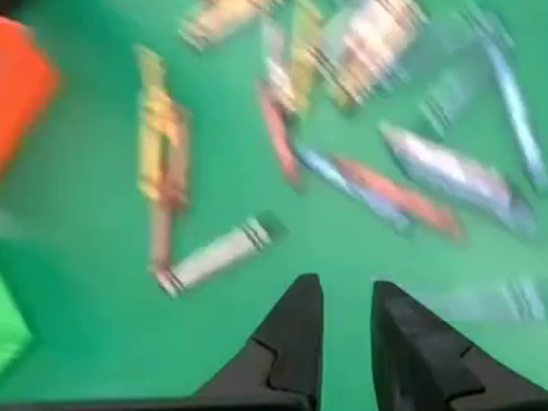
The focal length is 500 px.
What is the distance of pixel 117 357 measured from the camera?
33.7 centimetres

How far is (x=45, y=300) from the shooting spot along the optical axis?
0.378m

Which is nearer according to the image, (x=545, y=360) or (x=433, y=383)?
(x=433, y=383)

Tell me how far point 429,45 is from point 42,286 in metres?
0.325

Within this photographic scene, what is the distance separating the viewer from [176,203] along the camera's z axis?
361mm

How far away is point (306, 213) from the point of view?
318 millimetres

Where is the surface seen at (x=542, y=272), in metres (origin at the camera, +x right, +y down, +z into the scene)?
(0.137, 0.034, 0.248)

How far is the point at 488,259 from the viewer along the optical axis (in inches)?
10.30

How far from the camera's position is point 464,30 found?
1.040 feet

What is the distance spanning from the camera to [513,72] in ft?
0.960

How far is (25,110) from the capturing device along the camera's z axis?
448 mm

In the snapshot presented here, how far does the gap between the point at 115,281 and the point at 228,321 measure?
97 millimetres

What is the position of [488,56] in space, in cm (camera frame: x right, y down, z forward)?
(13.2, -9.2, 30.4)

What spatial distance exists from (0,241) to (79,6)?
0.756 ft

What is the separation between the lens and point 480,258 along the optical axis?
26.4 cm

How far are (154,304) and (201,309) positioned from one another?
36 mm

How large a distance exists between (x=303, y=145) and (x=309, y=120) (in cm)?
1.9

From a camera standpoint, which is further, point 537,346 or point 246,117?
point 246,117

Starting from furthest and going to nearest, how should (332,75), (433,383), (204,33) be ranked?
1. (204,33)
2. (332,75)
3. (433,383)

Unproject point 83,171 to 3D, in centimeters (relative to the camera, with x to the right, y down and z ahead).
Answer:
(-15.2, -2.7, 41.0)

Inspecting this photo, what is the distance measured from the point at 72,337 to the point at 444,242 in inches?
10.23

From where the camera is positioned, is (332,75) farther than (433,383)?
Yes

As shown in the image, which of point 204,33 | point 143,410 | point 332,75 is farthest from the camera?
point 204,33
